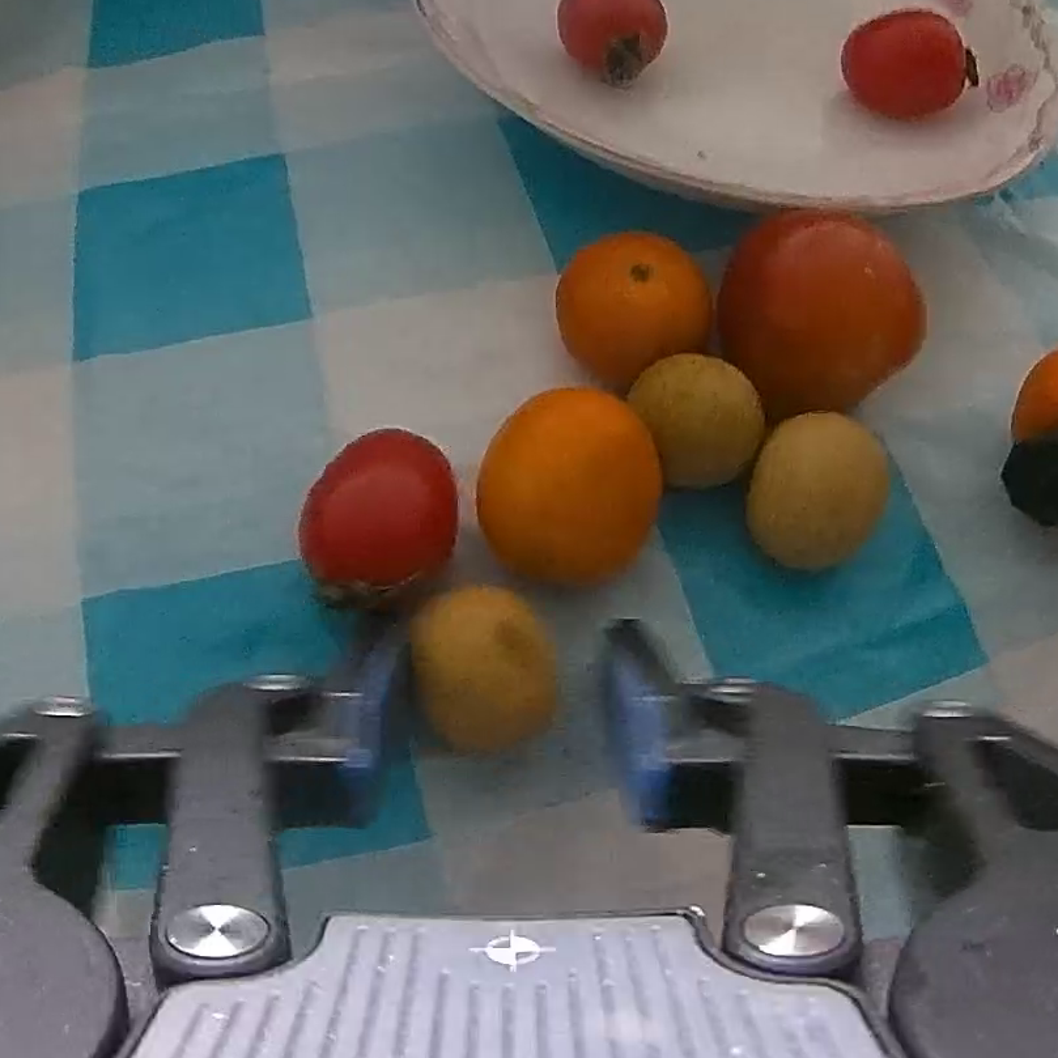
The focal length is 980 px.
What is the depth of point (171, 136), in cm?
24.3
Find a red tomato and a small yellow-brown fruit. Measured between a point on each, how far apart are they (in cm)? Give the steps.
Red tomato: at (378, 511), depth ~ 15.9 cm
Small yellow-brown fruit: at (483, 666), depth ~ 14.6 cm
Offset in the image plane ~ 2.9 cm
Depth offset = 15.9 - 14.6 = 1.3 cm
Distance = sqrt(offset in the image plane**2 + depth offset**2) = sqrt(2.9**2 + 1.3**2) = 3.2 cm
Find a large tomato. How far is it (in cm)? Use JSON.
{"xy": [820, 313], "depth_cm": 17.9}
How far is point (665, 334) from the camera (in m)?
0.19
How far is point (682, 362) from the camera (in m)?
0.18
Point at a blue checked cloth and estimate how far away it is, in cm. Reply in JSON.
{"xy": [188, 241], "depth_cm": 22.2}
